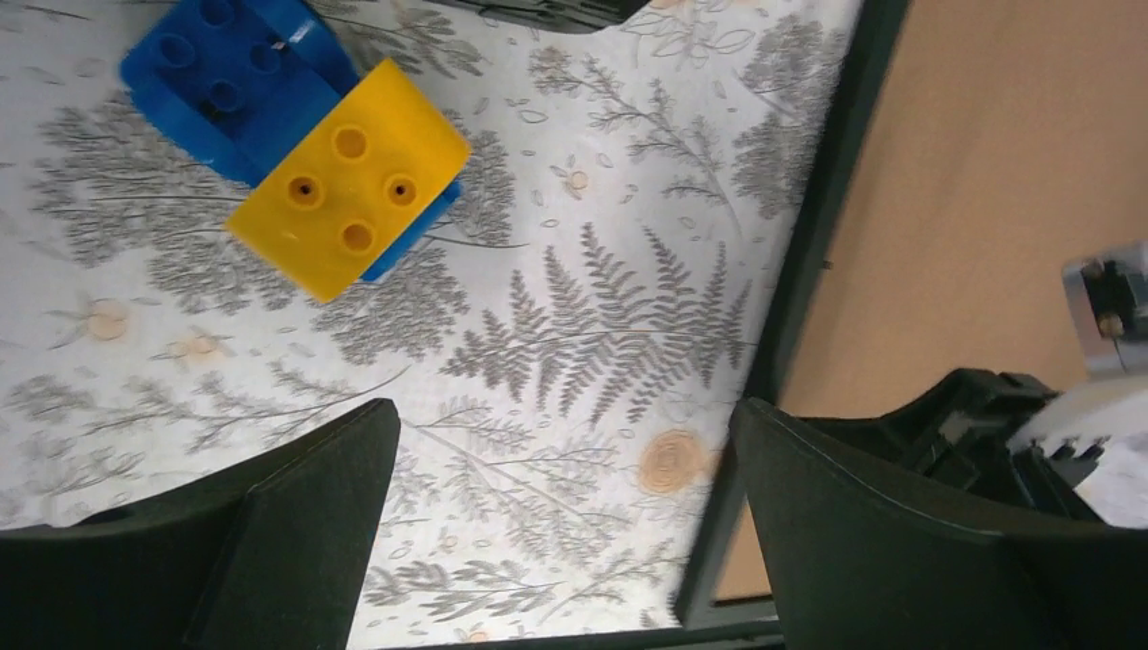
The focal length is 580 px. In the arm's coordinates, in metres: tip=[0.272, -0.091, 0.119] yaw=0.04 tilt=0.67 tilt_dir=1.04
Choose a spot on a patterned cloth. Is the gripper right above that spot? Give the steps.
Patterned cloth: at (551, 335)
Spot straight below the gripper: (469, 298)
Gap right in the image ≈ 0.036 m
Gap up in the image ≈ -0.021 m
Image right, in the arm's axes = (cos(yaw), sin(yaw)) = (cos(0.04), sin(0.04)) = (0.999, 0.040)
Image up, in the arm's axes = (-sin(yaw), cos(yaw)) = (-0.040, 0.999)
Move = gap right × image right + gap up × image up = 0.036 × (0.999, 0.040) + (-0.021) × (-0.040, 0.999) = (0.037, -0.020) m
Target = tip + move = (0.272, -0.091) + (0.037, -0.020) = (0.309, -0.111) m
Distance to move = √(0.037² + (-0.020)²) = 0.042 m
Lined up (within 0.02 m)? 0.042 ≥ 0.02, so no
